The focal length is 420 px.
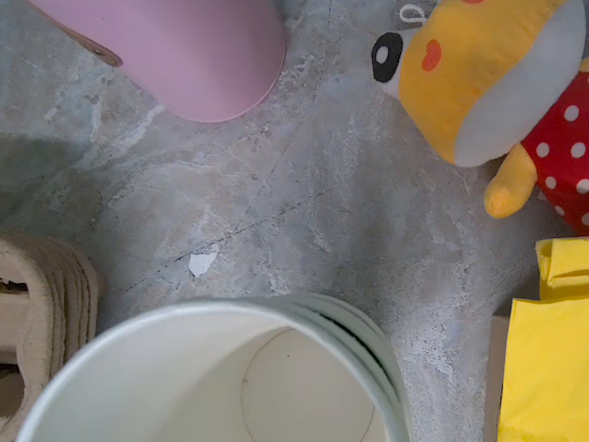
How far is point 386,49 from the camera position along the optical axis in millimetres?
270

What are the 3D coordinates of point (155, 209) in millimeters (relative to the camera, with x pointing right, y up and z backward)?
(-91, 5, -332)

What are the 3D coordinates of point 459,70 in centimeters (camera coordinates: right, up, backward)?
(9.1, 7.7, -22.5)

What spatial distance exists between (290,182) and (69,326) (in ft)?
0.493

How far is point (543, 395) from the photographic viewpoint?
7.85 inches

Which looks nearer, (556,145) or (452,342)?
(556,145)

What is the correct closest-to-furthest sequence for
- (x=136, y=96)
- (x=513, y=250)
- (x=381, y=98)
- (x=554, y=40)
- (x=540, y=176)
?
1. (x=554, y=40)
2. (x=540, y=176)
3. (x=513, y=250)
4. (x=381, y=98)
5. (x=136, y=96)

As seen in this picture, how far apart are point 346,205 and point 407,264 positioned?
0.058 m

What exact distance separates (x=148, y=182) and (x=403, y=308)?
0.649ft

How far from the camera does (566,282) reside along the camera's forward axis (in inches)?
7.06

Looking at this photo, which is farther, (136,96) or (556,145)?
(136,96)

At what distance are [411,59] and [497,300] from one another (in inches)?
6.24

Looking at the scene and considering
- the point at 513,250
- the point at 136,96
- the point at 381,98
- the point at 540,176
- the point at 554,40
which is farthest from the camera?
the point at 136,96

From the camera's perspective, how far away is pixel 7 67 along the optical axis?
1.210ft

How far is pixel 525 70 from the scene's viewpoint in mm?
213

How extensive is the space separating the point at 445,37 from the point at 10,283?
0.956ft

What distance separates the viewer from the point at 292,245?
307 millimetres

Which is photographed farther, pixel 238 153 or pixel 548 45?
pixel 238 153

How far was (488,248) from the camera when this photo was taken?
27.5cm

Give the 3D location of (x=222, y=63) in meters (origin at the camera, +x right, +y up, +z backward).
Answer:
(-0.036, 0.083, -0.271)

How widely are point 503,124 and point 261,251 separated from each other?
17.9 centimetres

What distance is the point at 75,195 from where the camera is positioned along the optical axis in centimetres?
34.5

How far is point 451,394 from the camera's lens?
267mm
